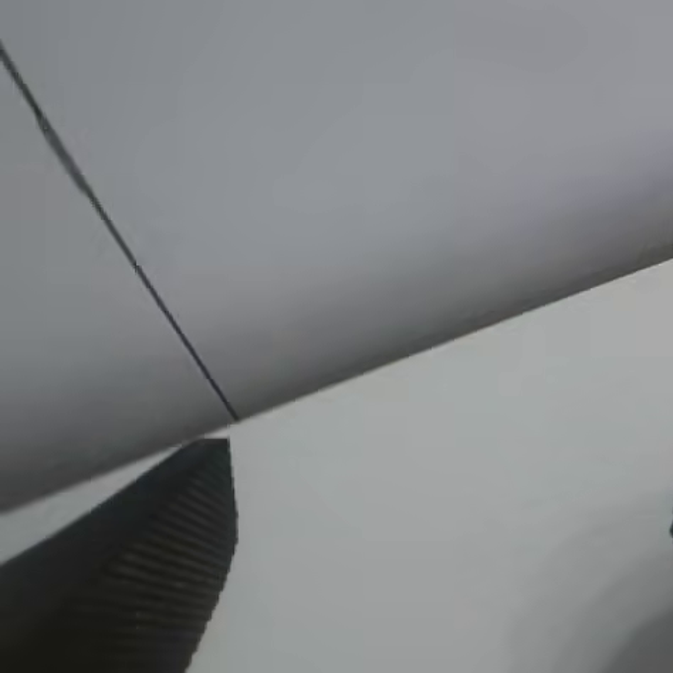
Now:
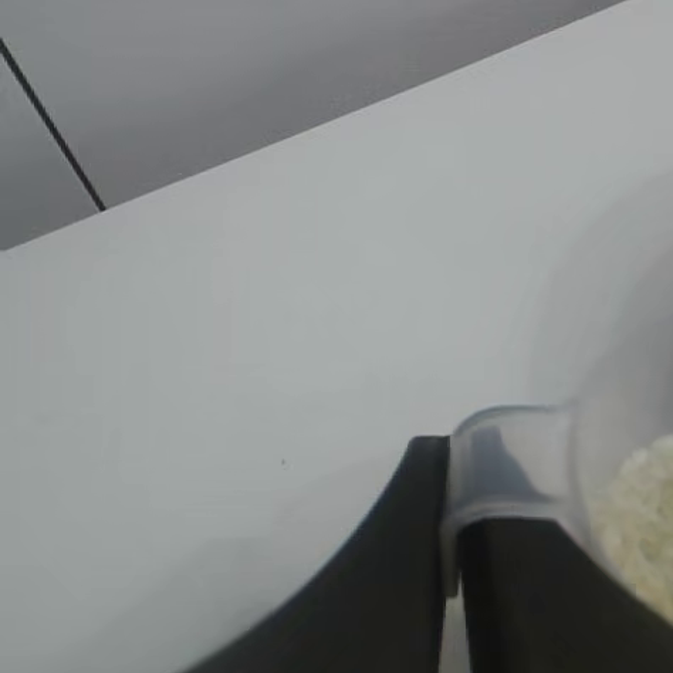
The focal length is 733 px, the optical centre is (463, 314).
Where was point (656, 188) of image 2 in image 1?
[611, 508]
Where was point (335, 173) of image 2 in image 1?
[391, 421]
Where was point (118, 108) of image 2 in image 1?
[235, 329]
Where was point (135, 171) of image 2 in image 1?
[240, 361]
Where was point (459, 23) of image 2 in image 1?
[501, 253]
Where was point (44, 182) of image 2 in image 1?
[175, 374]
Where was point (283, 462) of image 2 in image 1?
out of view
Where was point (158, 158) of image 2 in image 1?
[258, 352]
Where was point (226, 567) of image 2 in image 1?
out of view
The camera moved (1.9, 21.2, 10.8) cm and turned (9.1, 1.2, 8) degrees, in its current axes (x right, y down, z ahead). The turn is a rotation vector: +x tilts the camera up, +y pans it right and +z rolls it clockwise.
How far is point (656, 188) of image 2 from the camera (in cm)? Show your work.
In image 1: (611, 508)
Lens distortion: small
With the camera's turn undone = (611, 508) rotated by (-9.1, -1.2, -8) degrees = (638, 614)
Parallax in y = 614 - 188 = 426 px
Pixels from centre = 614 - 314 = 300 px
Depth = (focal length × move down - pixels from centre × move ahead) / parallax = (733 × 21.2 - 300 × 10.8) / 426 = (15539.6 - 3240) / 426 = 12299.6 / 426 = 28.9 cm
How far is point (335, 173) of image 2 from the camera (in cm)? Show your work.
In image 1: (391, 421)
Lens distortion: small
With the camera's turn undone = (391, 421) rotated by (-9.1, -1.2, -8) degrees = (397, 554)
Parallax in y = 554 - 173 = 381 px
Pixels from centre = 554 - 314 = 240 px
Depth = (focal length × move down - pixels from centre × move ahead) / parallax = (733 × 21.2 - 240 × 10.8) / 381 = (15539.6 - 2592) / 381 = 12947.6 / 381 = 34.0 cm
